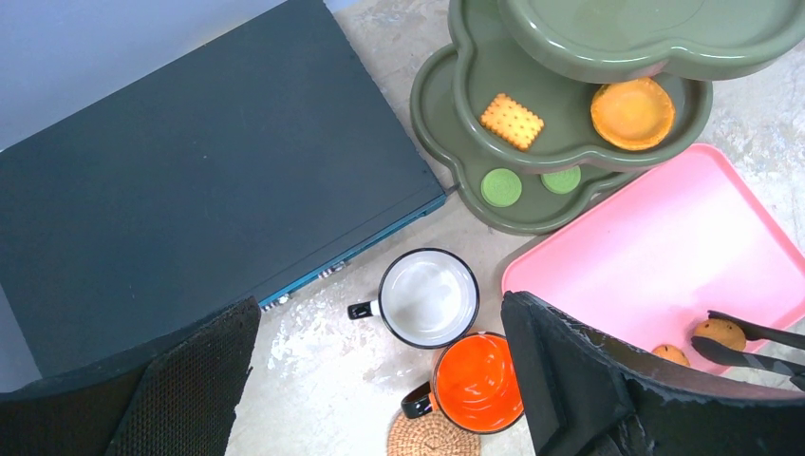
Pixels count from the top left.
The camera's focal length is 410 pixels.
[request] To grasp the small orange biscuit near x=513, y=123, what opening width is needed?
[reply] For the small orange biscuit near x=513, y=123, the width is 1.2 inches.
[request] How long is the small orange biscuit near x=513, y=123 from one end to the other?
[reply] The longest visible dimension of the small orange biscuit near x=513, y=123 is 1.8 inches.
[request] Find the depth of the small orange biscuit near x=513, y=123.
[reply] The image puts the small orange biscuit near x=513, y=123 at a depth of 13.2 inches.
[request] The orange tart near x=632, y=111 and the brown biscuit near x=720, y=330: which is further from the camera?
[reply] Of the pair the orange tart near x=632, y=111 and the brown biscuit near x=720, y=330, the one farther out is the brown biscuit.
